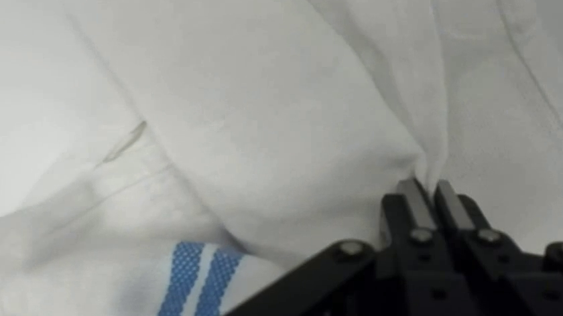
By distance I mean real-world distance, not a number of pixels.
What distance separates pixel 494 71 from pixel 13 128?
204mm

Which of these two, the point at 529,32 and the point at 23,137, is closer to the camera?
the point at 529,32

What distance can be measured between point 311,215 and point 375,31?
0.07 metres

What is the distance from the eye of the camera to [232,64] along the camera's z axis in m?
0.18

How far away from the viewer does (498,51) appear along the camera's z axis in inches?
6.73

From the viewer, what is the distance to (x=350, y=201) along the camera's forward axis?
0.18 meters

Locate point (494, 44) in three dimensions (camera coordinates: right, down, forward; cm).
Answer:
(7.7, -4.1, 17.0)

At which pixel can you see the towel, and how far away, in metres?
(252, 98), 0.178 metres

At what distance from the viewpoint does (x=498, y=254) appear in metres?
0.12

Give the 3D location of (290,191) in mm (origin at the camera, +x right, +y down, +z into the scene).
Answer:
(4, 12, 184)

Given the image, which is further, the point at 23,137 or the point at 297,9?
the point at 23,137

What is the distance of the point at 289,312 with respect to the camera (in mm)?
98

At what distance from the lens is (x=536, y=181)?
0.18 metres

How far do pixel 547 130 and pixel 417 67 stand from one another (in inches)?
2.19

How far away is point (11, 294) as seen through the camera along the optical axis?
0.19 meters

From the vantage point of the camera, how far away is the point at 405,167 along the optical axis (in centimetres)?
17.1

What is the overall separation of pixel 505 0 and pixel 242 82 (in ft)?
0.32

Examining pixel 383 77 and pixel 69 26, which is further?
pixel 69 26
